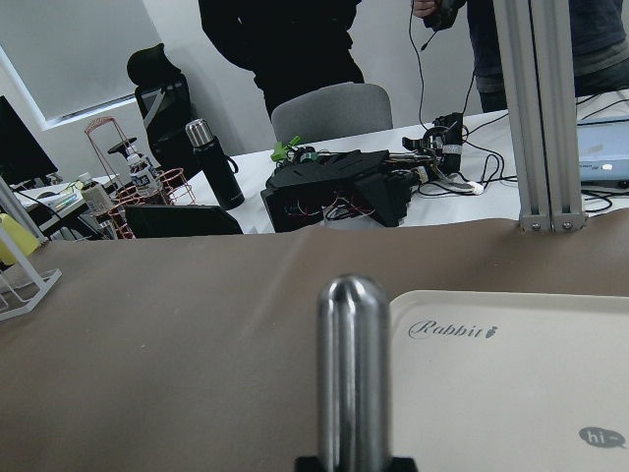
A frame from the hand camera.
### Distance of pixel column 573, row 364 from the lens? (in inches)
Pixel column 573, row 364 sits about 15.2 in away.

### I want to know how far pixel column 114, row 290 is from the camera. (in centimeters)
81.0 cm from the camera.

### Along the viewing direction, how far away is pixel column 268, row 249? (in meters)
Roughly 0.748 m from the viewpoint.

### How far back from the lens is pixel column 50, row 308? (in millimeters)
Approximately 837 mm.

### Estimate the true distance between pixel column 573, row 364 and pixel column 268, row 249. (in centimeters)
Roughly 47.7 cm.

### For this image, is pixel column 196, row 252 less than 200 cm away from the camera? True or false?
true

